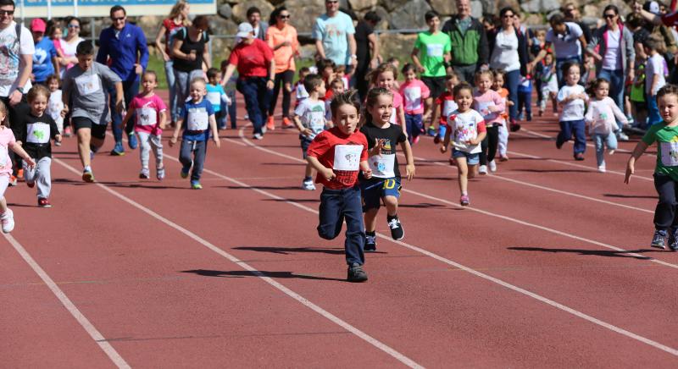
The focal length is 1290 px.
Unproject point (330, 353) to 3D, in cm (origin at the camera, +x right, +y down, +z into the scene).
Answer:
(-5, 103, 786)

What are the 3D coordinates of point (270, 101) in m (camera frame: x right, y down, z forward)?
(-1.23, -1.49, 23.19)

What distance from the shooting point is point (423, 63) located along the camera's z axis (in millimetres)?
22062

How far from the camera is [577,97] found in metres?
19.0

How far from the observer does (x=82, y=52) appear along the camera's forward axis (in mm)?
16484

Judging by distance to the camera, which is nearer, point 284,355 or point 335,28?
point 284,355

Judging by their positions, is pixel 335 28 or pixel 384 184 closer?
pixel 384 184

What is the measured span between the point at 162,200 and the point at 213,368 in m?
7.86

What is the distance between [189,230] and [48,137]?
2.61 metres

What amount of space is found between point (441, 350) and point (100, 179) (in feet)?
32.7

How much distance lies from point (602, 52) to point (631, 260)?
1166 cm

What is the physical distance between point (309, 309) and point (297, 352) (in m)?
1.28

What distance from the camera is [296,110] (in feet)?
52.9

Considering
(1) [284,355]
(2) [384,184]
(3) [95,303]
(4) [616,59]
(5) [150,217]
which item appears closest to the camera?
(1) [284,355]

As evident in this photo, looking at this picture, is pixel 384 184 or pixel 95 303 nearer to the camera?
pixel 95 303

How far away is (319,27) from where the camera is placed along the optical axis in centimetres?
2239

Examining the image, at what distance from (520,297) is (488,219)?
166 inches

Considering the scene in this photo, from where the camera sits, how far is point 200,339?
818cm

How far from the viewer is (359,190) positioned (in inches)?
408

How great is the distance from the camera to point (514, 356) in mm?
7789

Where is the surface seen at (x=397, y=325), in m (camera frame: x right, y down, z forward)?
(0.40, 0.95, 8.65)

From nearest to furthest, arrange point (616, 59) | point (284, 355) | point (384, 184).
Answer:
point (284, 355)
point (384, 184)
point (616, 59)

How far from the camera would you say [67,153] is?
2031 centimetres
